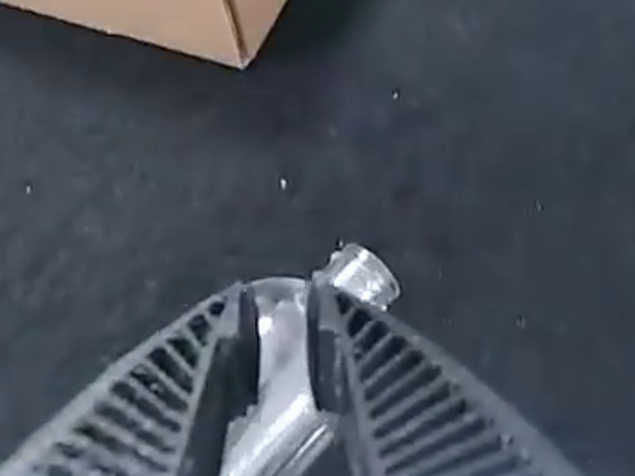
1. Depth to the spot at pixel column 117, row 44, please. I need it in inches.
10.4
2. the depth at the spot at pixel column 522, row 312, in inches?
8.2
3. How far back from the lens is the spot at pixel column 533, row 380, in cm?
20.1
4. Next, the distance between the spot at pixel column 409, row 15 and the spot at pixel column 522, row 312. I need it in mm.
104
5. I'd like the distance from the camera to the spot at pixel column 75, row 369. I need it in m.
0.217
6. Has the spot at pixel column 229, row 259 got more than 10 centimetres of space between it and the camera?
yep
